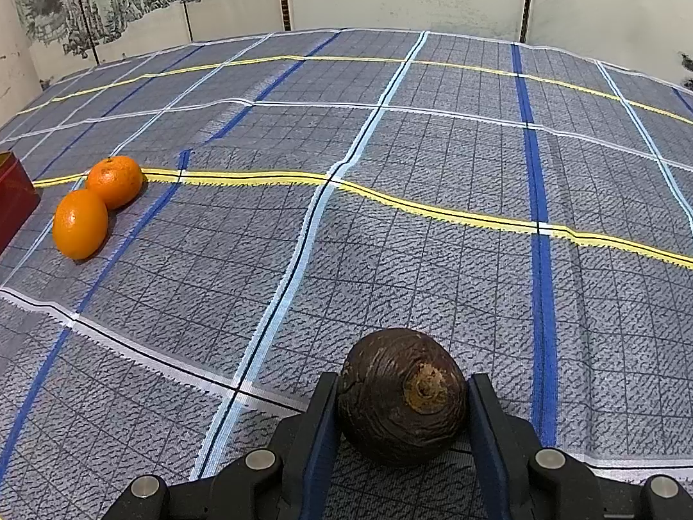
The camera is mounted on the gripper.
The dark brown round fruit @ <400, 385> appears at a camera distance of 9.8 centimeters.
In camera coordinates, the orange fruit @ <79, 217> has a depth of 15.2 centimeters.
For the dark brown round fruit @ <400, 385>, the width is 3.5 centimeters.
